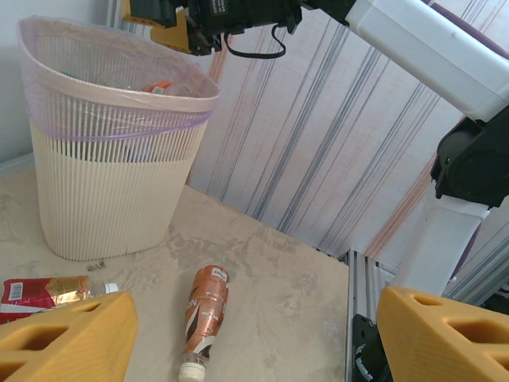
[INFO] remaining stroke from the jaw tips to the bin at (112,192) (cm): 31
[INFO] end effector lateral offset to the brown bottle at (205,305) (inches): 3 left
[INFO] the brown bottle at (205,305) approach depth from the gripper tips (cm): 25
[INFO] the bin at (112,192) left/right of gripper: left
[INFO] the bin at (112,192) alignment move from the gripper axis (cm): 19 left and 12 down
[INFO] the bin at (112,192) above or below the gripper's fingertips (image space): above
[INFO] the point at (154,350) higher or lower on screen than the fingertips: lower
